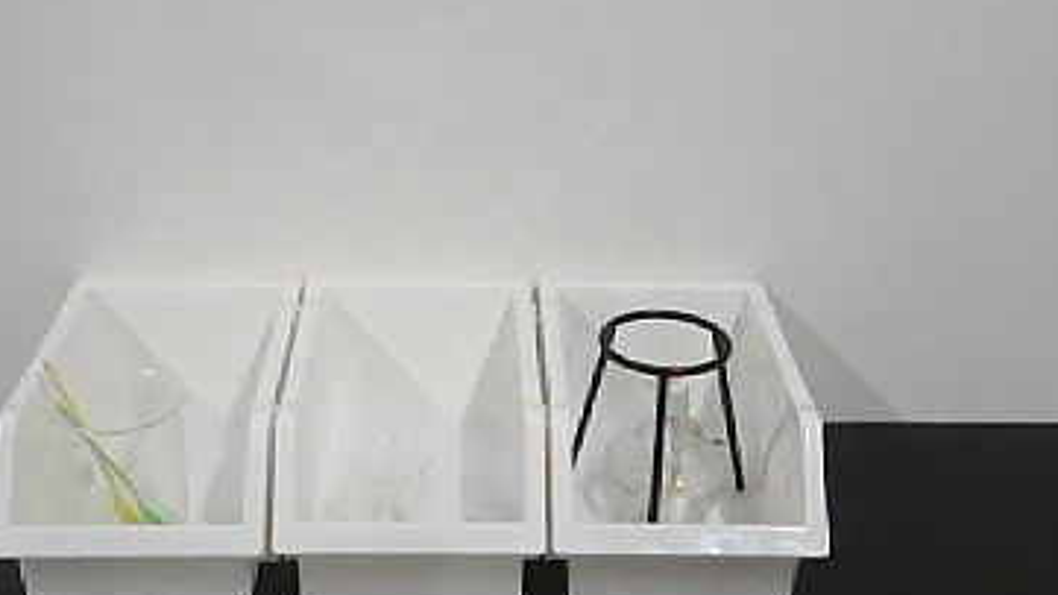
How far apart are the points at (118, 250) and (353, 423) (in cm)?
20.2
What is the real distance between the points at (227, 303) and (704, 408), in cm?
33.9
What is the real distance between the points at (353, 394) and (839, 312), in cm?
34.4
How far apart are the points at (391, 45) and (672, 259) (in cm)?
24.0
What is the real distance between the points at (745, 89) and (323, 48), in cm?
27.4
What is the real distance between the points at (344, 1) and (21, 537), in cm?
38.1
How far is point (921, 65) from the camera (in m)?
0.933
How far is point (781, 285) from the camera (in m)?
0.989
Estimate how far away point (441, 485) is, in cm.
95.6
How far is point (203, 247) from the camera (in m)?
0.977
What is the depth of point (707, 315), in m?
0.982
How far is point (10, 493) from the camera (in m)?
0.817
